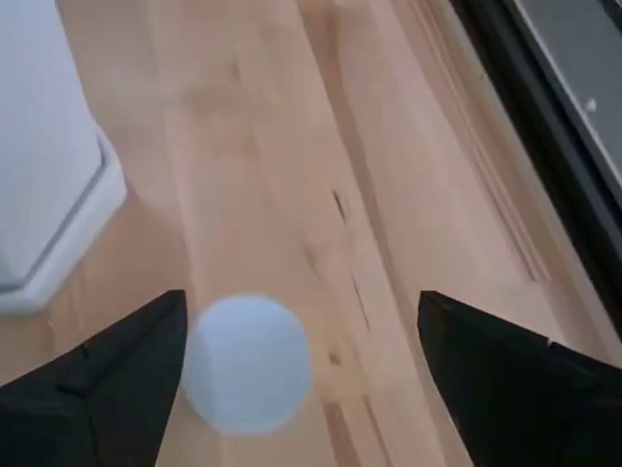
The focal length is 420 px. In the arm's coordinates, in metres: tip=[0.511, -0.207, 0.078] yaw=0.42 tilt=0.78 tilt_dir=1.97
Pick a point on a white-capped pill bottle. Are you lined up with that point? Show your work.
White-capped pill bottle: pixel (245, 361)
Where the gripper would land if it went straight down: (291, 348)
Error right in the picture: about -0.017 m
Error up in the picture: about -0.013 m
Picture right, in the arm's axes = (cos(yaw), sin(yaw)) = (cos(0.42), sin(0.42)) = (0.913, 0.408)
Picture up, in the arm's axes = (-sin(yaw), cos(yaw)) = (-0.408, 0.913)
Move = error right * picture right + error up * picture up = -0.017 * (0.913, 0.408) + (-0.013) * (-0.408, 0.913) = (-0.010, -0.019) m
Goal = tip + move = (0.511, -0.207) + (-0.010, -0.019) = (0.501, -0.226) m
Length of the move = sqrt((-0.010)^2 + (-0.019)^2) = 0.021 m
Lined up (within 0.02 m)? 0.021 >= 0.02, so no
